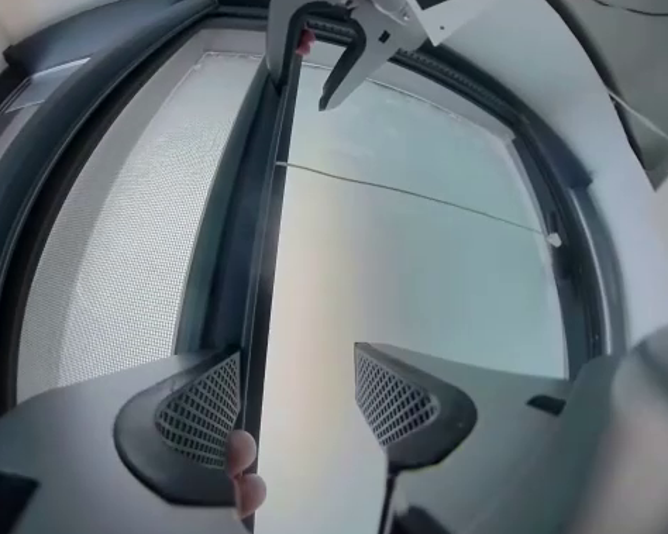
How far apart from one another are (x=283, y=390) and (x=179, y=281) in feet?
0.41

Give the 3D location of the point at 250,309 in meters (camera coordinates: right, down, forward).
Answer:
(-0.049, 0.026, 0.119)

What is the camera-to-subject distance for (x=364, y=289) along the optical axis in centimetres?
20.3

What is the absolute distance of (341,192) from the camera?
0.23 metres

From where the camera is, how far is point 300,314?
0.581ft

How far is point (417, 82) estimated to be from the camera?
34.7 cm

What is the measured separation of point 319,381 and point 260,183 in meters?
0.16

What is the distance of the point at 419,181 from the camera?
0.913ft

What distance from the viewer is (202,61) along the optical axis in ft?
0.72

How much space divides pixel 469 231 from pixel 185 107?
1.402 feet

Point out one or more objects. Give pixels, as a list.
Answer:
- bar (269,230)

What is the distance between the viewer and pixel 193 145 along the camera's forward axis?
0.18 metres

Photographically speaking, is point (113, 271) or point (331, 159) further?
point (331, 159)

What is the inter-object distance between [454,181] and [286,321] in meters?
0.33

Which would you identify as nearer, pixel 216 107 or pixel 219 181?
pixel 219 181

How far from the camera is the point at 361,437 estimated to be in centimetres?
16.5

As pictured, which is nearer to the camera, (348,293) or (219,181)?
(219,181)

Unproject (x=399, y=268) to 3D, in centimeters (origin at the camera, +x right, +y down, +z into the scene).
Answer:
(6.9, 0.2, 22.4)
